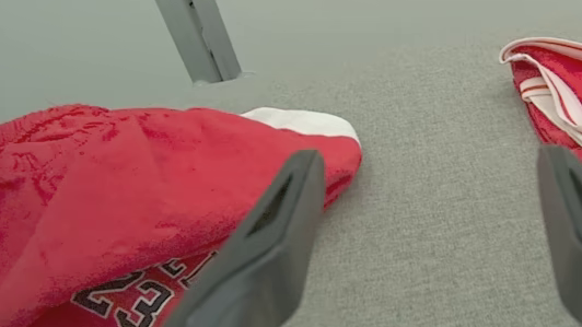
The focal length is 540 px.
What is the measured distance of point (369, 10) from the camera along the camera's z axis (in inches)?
29.70

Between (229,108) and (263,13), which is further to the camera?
(263,13)

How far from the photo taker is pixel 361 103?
38.5 cm

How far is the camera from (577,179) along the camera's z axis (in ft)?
0.289

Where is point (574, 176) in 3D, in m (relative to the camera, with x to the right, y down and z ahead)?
(0.050, 0.003, 0.089)

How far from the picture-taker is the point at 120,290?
266 millimetres

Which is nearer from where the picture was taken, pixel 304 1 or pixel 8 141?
pixel 8 141

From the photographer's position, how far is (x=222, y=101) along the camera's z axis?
45.2 centimetres

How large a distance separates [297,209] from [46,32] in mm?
821

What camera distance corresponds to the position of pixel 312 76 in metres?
0.451

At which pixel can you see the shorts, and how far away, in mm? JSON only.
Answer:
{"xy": [73, 221], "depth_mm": 250}

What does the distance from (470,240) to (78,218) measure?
0.174m

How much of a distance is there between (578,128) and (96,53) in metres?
0.722

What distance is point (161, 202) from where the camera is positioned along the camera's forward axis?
0.834 feet

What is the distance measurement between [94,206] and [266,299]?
0.612ft

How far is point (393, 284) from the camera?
9.72 inches

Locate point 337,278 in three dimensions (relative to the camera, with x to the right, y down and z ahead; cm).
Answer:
(2.2, 5.4, 26.0)

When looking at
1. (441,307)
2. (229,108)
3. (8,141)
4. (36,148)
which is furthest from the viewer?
(229,108)
